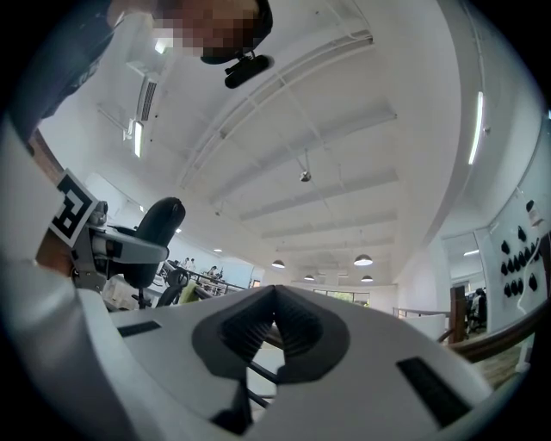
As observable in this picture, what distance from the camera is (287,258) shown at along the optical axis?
21.628ft

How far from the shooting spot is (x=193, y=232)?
161.24 inches

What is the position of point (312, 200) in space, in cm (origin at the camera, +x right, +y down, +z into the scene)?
(97.6, -59.2, 345.0)

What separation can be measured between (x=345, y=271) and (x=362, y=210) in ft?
12.216

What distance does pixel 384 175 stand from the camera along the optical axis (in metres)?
2.381

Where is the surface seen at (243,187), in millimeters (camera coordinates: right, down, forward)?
(-991, -1004, 3624)

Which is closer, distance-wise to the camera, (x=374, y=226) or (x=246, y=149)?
(x=246, y=149)

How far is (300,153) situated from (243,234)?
3.990 metres

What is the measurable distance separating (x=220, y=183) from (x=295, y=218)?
8.743 feet

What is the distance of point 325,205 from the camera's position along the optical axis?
357.8cm

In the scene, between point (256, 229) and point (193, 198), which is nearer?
point (193, 198)

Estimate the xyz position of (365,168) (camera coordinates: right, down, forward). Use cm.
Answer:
(194.0, -117.9, 241.3)

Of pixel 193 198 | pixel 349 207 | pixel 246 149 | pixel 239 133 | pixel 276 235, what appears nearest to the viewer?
pixel 239 133

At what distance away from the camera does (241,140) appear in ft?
7.840

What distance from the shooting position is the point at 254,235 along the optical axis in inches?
221.87

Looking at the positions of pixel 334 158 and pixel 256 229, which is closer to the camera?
pixel 334 158

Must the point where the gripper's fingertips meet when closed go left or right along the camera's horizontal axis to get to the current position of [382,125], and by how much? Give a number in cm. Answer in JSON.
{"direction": "right", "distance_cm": 182.7}

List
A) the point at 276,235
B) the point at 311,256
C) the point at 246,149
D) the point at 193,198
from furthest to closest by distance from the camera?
1. the point at 311,256
2. the point at 276,235
3. the point at 193,198
4. the point at 246,149

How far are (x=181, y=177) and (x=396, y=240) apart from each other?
7618 millimetres

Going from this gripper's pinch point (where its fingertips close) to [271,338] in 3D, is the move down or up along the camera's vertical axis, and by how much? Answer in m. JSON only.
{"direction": "down", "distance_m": 0.441}

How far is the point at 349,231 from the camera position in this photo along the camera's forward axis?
4104 mm

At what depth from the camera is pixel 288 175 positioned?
3050 mm

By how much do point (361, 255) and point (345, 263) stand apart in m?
3.155

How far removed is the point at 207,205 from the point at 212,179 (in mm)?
1264

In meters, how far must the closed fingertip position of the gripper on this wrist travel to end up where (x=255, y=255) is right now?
5.748

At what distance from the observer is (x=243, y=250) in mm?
5287

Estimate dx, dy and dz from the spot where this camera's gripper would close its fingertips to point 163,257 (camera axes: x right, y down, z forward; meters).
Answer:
(-0.169, 0.003, 0.051)
